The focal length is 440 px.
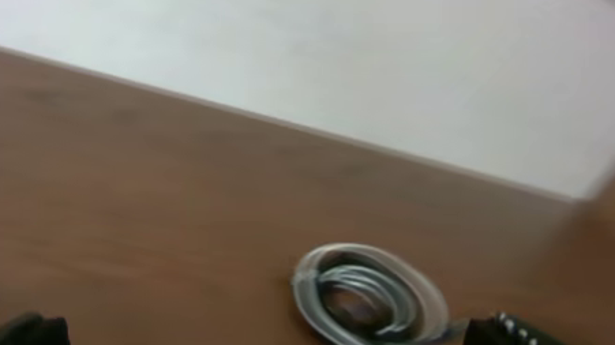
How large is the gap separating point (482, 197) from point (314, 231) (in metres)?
0.448

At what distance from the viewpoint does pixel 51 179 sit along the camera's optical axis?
1.157 ft

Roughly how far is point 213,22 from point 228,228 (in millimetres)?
294

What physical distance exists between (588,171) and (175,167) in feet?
3.022

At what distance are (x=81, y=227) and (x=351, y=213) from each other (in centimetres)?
30.9

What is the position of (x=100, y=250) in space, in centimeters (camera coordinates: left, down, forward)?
(15.4, 5.8, 31.5)

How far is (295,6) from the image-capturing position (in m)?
0.586

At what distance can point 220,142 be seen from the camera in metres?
0.539

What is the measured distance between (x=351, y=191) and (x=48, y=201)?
362 mm

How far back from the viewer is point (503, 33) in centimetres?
72.2

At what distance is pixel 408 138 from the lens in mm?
780

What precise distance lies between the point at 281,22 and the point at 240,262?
352 millimetres

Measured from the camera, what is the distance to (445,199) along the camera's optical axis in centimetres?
70.9

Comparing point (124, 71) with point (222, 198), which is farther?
point (124, 71)

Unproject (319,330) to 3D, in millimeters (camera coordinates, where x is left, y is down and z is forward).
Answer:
(-8, 113, 317)

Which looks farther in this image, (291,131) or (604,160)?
(604,160)

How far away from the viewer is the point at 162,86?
587 mm

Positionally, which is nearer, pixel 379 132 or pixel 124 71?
pixel 124 71

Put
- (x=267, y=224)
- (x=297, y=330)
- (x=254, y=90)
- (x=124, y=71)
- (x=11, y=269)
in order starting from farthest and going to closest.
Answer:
(x=254, y=90), (x=124, y=71), (x=267, y=224), (x=297, y=330), (x=11, y=269)

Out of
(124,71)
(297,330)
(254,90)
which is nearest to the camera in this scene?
(297,330)

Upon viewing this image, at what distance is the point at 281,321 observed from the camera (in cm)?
33.9

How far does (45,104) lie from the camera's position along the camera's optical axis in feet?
1.449

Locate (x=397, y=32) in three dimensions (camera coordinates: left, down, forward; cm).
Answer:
(-12.8, -20.3, 65.7)
